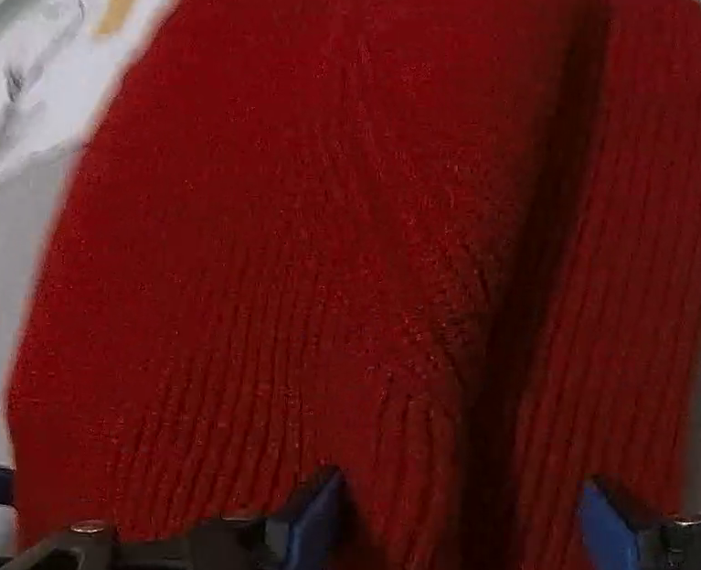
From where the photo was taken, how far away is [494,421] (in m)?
0.155

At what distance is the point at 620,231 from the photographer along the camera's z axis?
16.8cm

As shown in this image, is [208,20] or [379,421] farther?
[208,20]

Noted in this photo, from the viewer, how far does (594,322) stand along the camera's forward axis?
16.0 cm

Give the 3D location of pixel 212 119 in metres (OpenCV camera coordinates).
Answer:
(-0.050, -0.058, 0.237)

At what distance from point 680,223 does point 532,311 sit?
0.048 metres

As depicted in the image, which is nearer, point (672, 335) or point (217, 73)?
point (672, 335)

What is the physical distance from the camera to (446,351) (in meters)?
0.157

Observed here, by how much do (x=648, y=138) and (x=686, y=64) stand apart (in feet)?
0.107

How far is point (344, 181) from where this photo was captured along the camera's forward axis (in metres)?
0.195

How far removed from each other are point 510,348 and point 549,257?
2.7 cm

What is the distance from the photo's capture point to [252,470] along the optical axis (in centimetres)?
17.1

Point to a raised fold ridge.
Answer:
[511, 139]

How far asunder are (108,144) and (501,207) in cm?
16.5

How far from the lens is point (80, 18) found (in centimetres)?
64.2

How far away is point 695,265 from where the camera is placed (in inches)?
6.34

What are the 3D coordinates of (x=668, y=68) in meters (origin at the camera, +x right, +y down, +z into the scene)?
(0.093, -0.067, 0.185)
